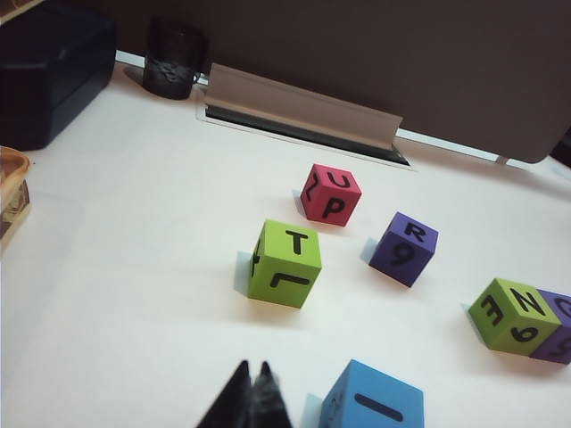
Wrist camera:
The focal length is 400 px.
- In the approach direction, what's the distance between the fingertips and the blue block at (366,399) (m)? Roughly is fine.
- 0.10 m
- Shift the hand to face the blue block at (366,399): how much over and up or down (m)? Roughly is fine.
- right 0.05 m and down 0.14 m
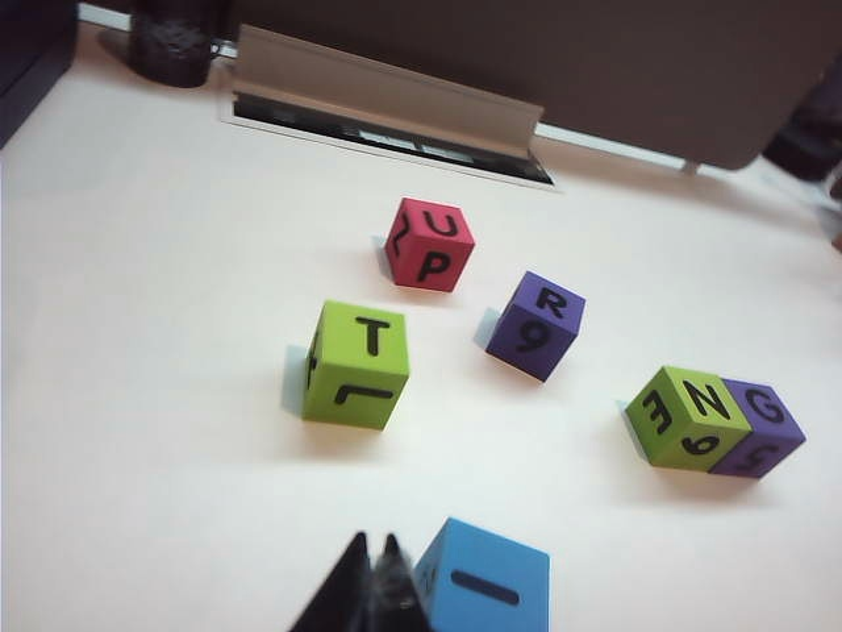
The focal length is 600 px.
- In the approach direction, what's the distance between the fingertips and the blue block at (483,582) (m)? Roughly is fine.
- 0.10 m
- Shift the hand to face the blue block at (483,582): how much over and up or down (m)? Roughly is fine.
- right 0.03 m and down 0.14 m
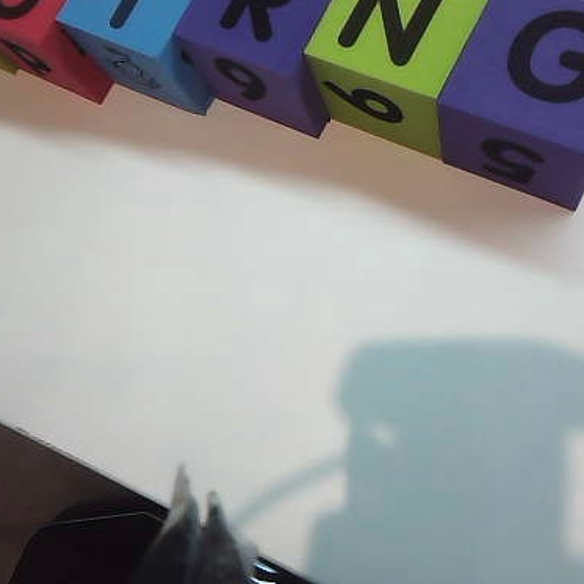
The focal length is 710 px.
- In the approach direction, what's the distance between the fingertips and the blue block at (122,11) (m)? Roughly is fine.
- 0.21 m
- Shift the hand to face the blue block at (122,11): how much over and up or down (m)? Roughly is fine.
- left 0.05 m and up 0.01 m
